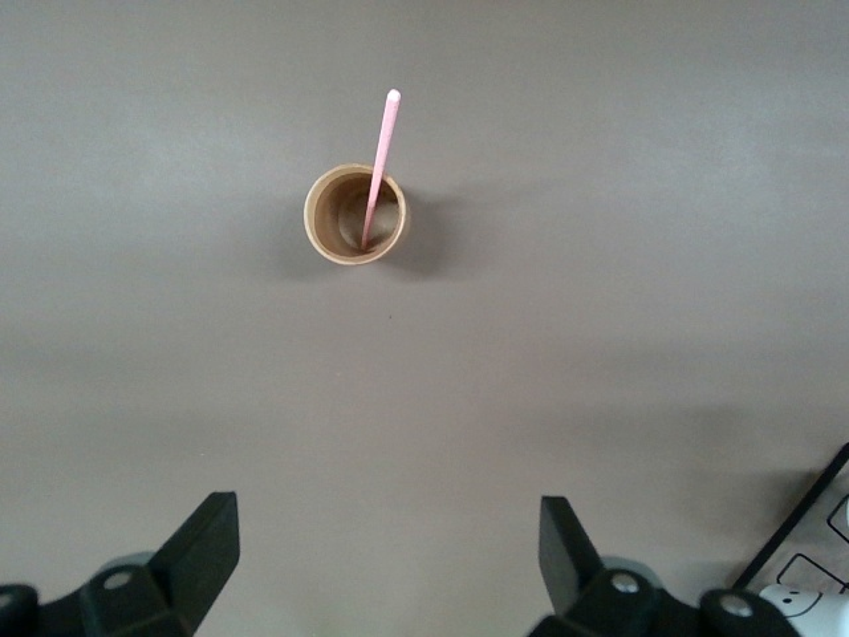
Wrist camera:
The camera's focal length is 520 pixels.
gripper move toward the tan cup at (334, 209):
7.5 cm left, 12.7 cm up and 34.4 cm forward
